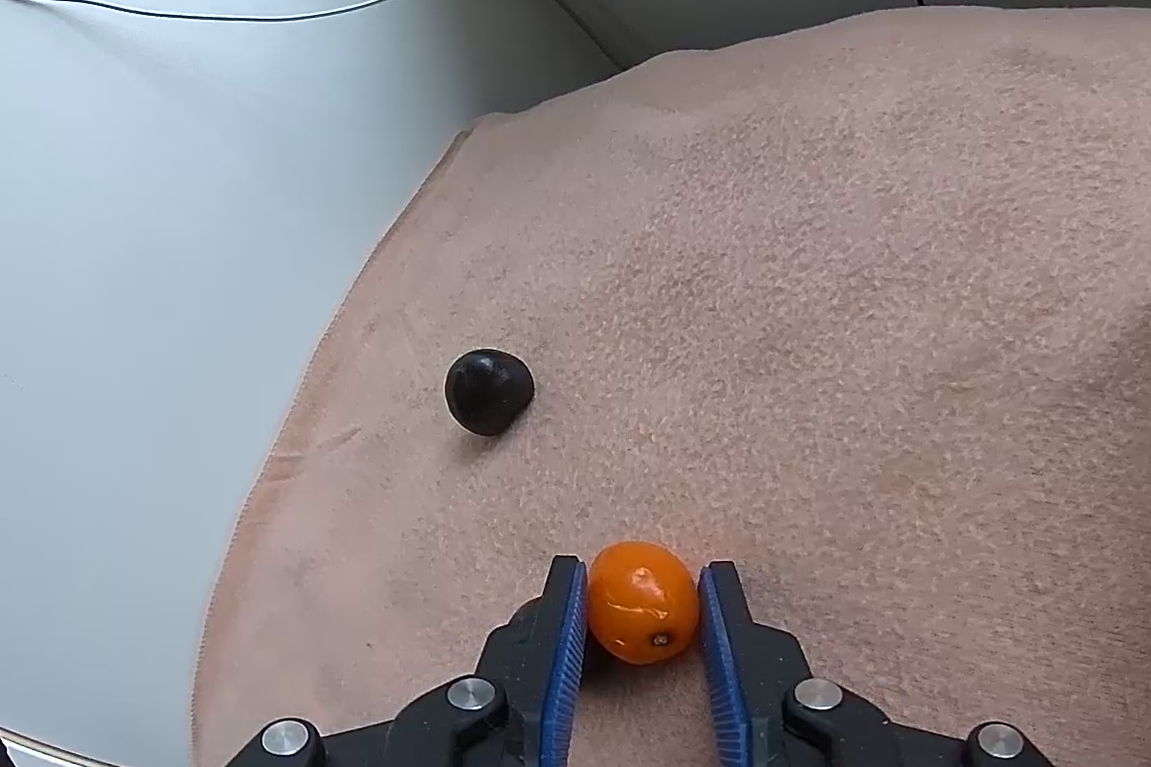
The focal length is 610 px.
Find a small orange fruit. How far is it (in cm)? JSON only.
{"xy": [642, 616], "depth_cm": 11.5}
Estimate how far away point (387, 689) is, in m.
0.174
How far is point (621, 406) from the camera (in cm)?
16.8
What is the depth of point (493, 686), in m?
0.079
